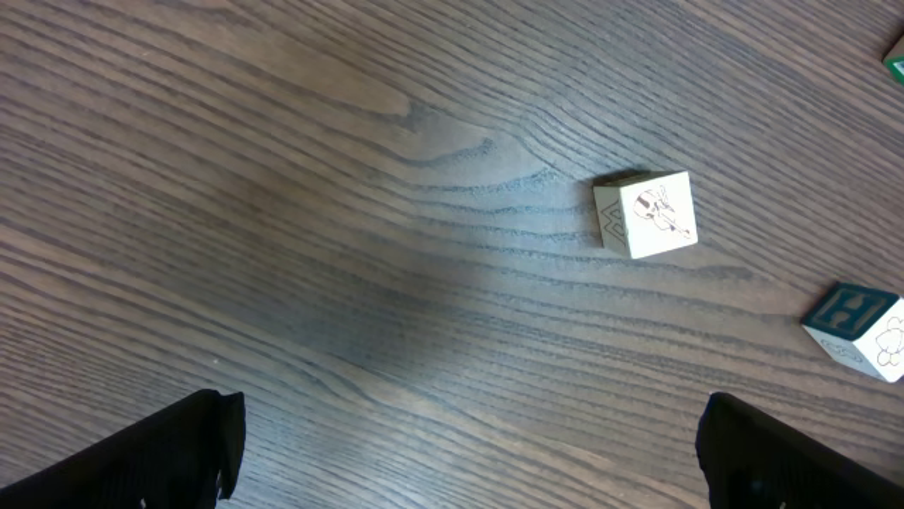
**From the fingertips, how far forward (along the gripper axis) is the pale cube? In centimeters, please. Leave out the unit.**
10.7

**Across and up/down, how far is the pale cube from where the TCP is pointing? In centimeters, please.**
8.0 to the right, then 0.4 up

